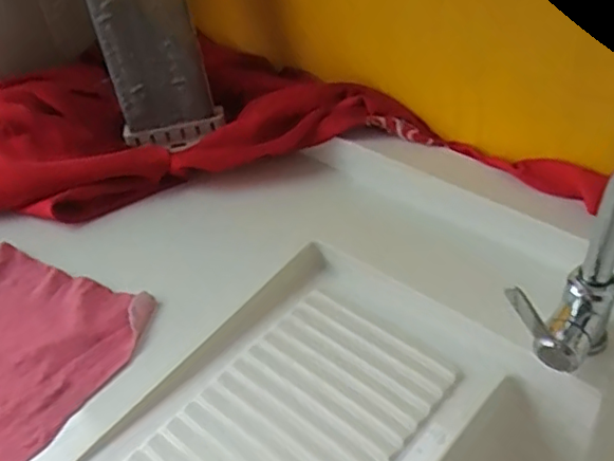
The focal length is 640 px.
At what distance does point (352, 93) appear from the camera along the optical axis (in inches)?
29.81

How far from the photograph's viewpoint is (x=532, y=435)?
64.7cm

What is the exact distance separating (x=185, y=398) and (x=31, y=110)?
465 mm

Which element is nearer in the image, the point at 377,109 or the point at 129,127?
the point at 377,109

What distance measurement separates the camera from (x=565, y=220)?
673mm

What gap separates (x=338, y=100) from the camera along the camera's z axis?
75.9cm

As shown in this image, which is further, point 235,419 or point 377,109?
point 377,109

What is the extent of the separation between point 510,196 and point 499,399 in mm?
217

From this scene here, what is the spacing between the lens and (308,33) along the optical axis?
0.847m

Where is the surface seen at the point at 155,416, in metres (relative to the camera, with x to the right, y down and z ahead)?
(-0.142, 0.174, 0.595)

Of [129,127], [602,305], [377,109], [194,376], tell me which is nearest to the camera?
[602,305]

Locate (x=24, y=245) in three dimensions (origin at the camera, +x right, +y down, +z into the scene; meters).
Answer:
(-0.350, 0.019, 0.778)

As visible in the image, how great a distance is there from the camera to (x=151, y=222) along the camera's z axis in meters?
0.772

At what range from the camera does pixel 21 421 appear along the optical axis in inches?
23.14

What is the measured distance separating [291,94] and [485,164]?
0.795 ft

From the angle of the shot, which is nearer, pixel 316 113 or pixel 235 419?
pixel 235 419

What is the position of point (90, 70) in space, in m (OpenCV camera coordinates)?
(-0.289, -0.214, 0.842)

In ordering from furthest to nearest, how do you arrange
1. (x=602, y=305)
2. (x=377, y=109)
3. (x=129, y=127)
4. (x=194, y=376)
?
(x=129, y=127) → (x=377, y=109) → (x=194, y=376) → (x=602, y=305)

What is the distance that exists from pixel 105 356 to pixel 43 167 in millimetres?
279

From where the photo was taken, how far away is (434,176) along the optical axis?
2.518ft

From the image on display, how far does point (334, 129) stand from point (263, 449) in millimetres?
381

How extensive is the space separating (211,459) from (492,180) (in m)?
0.412

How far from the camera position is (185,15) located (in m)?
0.758
